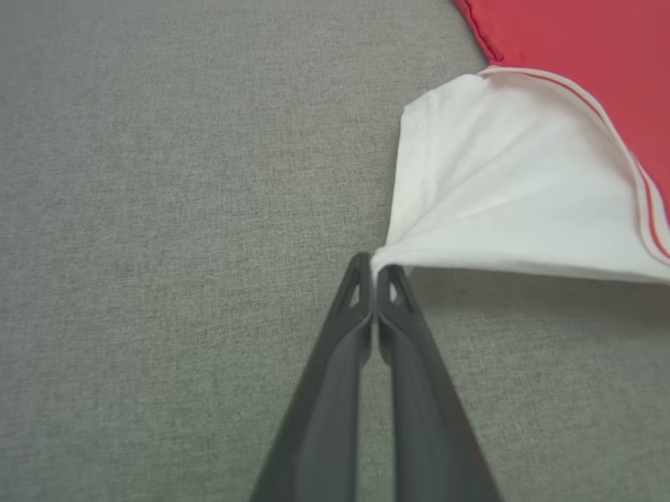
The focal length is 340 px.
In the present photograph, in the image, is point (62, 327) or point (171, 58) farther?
point (171, 58)

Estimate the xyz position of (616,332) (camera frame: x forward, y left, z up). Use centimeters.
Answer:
(12.7, -11.3, -3.3)

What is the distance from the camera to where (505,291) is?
0.134 metres

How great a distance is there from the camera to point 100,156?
168 mm

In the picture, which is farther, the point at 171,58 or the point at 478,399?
the point at 171,58

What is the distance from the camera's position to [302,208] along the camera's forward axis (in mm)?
152

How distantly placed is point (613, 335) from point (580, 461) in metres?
0.050

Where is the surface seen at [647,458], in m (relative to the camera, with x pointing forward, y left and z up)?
(0.111, -0.112, -0.076)

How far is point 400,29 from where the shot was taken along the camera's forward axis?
215 millimetres

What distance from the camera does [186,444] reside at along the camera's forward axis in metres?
0.117

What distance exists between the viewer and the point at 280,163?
0.162 meters

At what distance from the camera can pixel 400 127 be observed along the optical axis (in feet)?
0.567

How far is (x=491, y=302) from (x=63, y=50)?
28.6cm

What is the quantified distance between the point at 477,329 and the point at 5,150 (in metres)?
0.240

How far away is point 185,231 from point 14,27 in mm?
235

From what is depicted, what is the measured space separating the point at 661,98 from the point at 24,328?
1.112 ft

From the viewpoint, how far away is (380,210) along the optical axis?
0.496 feet

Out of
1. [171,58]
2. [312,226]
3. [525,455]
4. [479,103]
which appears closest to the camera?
[525,455]

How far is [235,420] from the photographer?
12.0 cm

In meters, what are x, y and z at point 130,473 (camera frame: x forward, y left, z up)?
(0.114, 0.066, -0.072)

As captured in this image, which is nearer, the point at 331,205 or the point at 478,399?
the point at 478,399

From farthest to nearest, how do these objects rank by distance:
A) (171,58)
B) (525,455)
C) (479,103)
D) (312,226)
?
(171,58) → (479,103) → (312,226) → (525,455)

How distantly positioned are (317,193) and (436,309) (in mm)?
72
